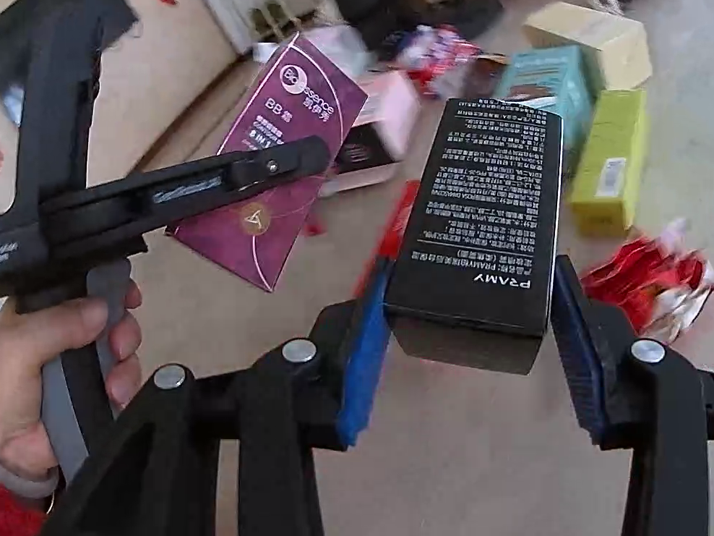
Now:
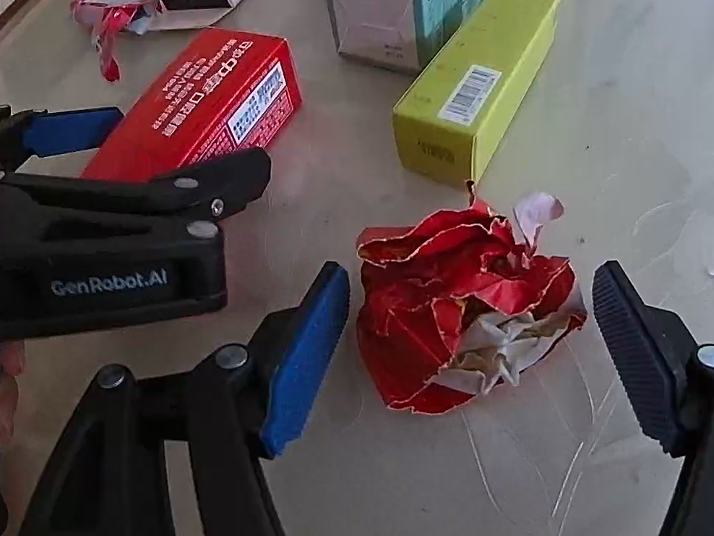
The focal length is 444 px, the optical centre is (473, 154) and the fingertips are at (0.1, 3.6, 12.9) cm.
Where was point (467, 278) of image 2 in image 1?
[645, 273]
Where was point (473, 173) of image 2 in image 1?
[627, 223]
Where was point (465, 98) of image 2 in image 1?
[609, 180]
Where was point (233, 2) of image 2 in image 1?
[399, 157]
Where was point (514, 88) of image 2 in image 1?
[637, 163]
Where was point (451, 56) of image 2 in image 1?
[590, 158]
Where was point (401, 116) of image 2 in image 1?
[575, 204]
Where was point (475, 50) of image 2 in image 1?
[604, 149]
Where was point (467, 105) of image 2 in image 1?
[612, 184]
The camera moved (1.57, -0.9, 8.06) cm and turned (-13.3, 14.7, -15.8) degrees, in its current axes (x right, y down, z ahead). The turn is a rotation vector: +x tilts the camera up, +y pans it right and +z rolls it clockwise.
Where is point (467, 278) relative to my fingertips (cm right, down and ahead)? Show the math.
In image 1: (645, 273)
Lens distortion: too large to triangulate
Depth ≈ 9.6 cm
Right of the camera = (x − centre x) × depth / focal length = (467 − 473) × 9.6 / 444 = -0.1 cm
Down from the camera = (y − centre y) × depth / focal length = (278 − 154) × 9.6 / 444 = 2.7 cm
Offset = (right, down, depth) − fingertips = (-0.1, 2.7, 9.6) − (0.1, 3.6, 12.9) = (-0.2, -0.9, -3.3) cm
Between the fingers? maybe
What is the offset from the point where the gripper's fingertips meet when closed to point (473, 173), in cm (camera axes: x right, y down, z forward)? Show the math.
In image 1: (627, 223)
Lens distortion: too large to triangulate
Depth ≈ 14.1 cm
Right of the camera = (x − centre x) × depth / focal length = (473 − 473) × 14.1 / 444 = 0.0 cm
Down from the camera = (y − centre y) × depth / focal length = (173 − 154) × 14.1 / 444 = 0.6 cm
Offset = (right, down, depth) − fingertips = (0.0, 0.6, 14.1) − (0.1, 3.6, 12.9) = (-0.1, -3.0, 1.2) cm
Between the fingers? no
